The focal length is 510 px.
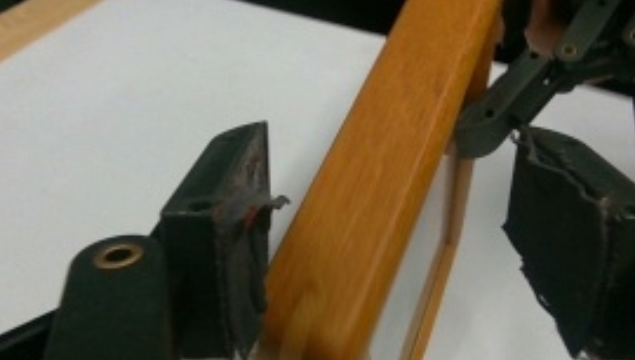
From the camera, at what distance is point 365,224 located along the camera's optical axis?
0.359ft

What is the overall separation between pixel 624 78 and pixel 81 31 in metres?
0.423

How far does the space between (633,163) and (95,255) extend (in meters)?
0.415

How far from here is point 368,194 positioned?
0.371ft

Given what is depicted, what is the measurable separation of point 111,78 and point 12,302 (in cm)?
19.4

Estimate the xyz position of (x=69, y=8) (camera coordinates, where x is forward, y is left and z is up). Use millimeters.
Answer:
(502, 244, 170)

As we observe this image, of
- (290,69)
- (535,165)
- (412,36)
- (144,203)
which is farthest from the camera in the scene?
(290,69)

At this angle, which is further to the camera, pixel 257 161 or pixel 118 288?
pixel 257 161

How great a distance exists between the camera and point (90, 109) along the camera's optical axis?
1.221 feet

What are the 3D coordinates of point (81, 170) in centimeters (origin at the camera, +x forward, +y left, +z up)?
(32.9, 14.9, 0.6)

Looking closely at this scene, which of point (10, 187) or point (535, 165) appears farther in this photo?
point (10, 187)

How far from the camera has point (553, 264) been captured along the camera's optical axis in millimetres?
84

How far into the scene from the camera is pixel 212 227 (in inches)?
2.79

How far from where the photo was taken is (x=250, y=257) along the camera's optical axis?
0.085 meters

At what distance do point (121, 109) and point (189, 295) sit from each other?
332mm

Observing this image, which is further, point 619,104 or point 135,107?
point 619,104

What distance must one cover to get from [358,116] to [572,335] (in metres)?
0.068

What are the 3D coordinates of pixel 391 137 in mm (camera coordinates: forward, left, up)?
(120, -18, 10)

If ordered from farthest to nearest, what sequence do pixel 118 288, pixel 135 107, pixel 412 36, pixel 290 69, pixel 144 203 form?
1. pixel 290 69
2. pixel 135 107
3. pixel 144 203
4. pixel 412 36
5. pixel 118 288

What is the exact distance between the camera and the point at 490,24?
0.448ft

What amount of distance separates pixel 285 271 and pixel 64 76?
369 mm

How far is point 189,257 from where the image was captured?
73mm

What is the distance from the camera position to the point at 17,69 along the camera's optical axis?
39.8 cm
